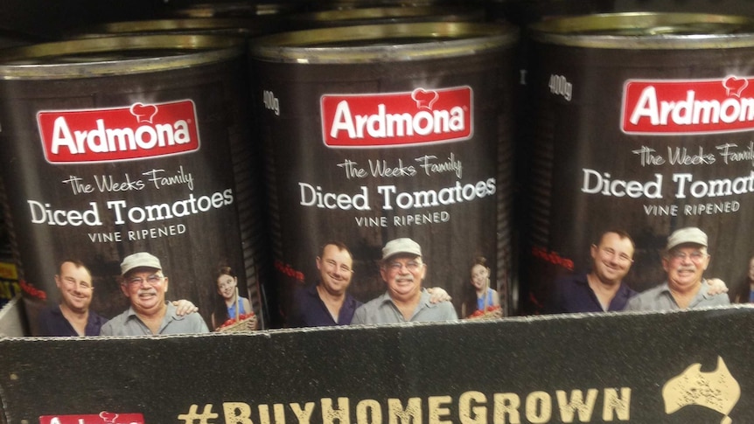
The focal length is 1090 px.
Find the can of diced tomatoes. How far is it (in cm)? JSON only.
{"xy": [387, 158], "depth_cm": 29.8}
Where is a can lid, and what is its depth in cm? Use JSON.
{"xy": [383, 43], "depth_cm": 32.4}
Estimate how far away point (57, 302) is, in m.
0.313
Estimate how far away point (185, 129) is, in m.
0.299
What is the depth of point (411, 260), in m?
0.310
